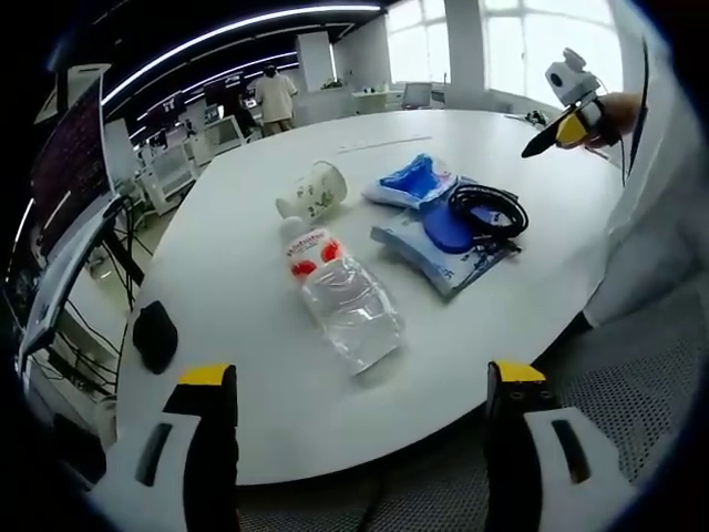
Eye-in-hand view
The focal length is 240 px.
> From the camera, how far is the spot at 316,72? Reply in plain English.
Roughly 418.8 centimeters from the viewpoint.
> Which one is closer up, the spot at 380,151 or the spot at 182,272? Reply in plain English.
I'd say the spot at 182,272.
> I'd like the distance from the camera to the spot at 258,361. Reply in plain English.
Approximately 17.6 centimeters.
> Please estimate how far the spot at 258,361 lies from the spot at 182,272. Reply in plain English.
Roughly 22.0 centimeters in a straight line.
